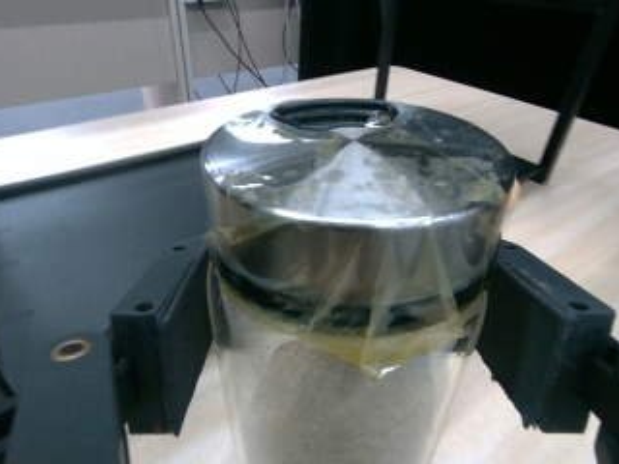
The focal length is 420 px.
sensor-to-jar at pixel (358, 281) distance (m) = 0.055
sensor-to-spot at (130, 271) distance (m) = 0.255
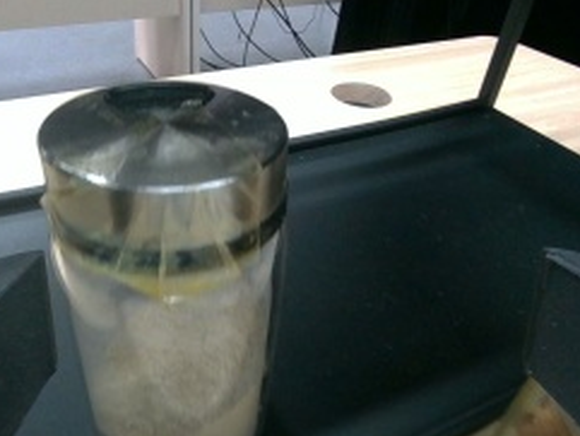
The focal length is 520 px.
sensor-to-spot at (412, 415) distance (m) = 0.211
sensor-to-spot at (34, 422) distance (m) = 0.185
